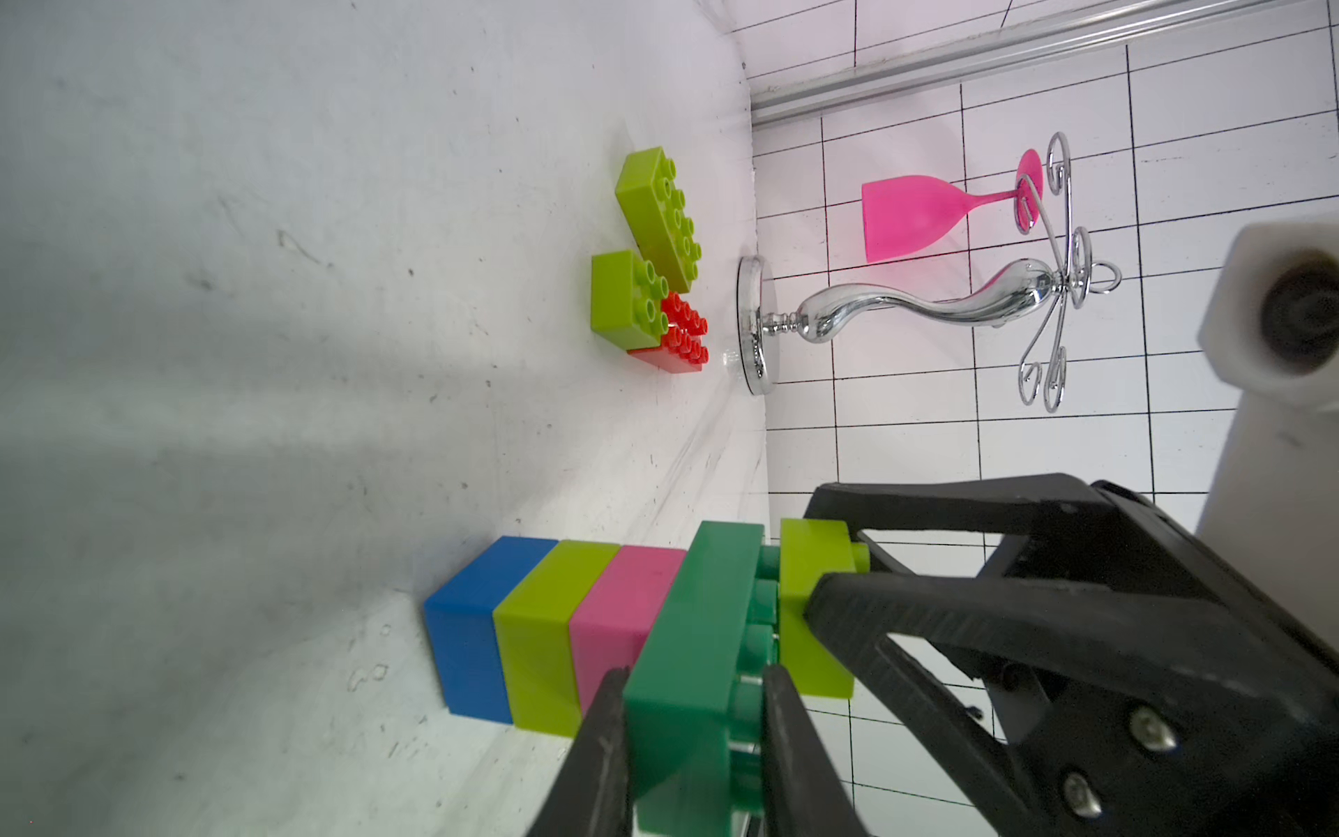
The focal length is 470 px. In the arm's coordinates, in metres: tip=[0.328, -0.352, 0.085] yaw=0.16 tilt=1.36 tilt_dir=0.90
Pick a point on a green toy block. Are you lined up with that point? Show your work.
Green toy block: pixel (648, 196)
Going straight down, the gripper lands at: (531, 672)
Gap right in the image ~ 0.078 m
Gap up in the image ~ 0.179 m
Image right, in the arm's axes = (cos(yaw), sin(yaw)) = (cos(0.16), sin(0.16)) = (0.987, 0.159)
Image up, in the arm's axes = (-sin(yaw), cos(yaw)) = (-0.159, 0.987)
Move = gap right * image right + gap up * image up = 0.078 * (0.987, 0.159) + 0.179 * (-0.159, 0.987) = (0.049, 0.189) m
Goal = tip + move = (0.328, -0.352) + (0.049, 0.189) = (0.377, -0.163) m
Length of the move = sqrt(0.049**2 + 0.189**2) = 0.195 m
Lined up (within 0.02 m)? 0.195 >= 0.02, so no
